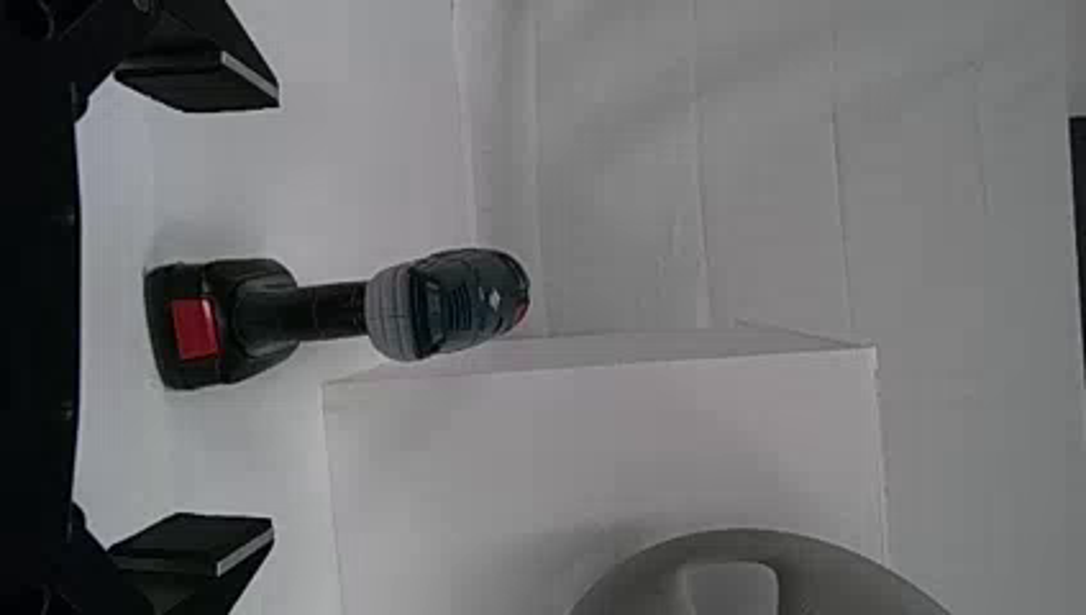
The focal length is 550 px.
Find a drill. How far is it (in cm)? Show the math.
Location: (236, 313)
Endpoints: (150, 329), (528, 296)
Size in pixels = sqrt((528 - 150)^2 + (329 - 296)^2) = 379 px
Physical size: about 18.8 cm
Distance from the camera = focal length * physical size / size in pixels = 550 * 18.8 / 379 = 27.3 cm
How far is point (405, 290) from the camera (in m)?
0.230
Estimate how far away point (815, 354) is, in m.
0.384
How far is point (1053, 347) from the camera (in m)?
0.899
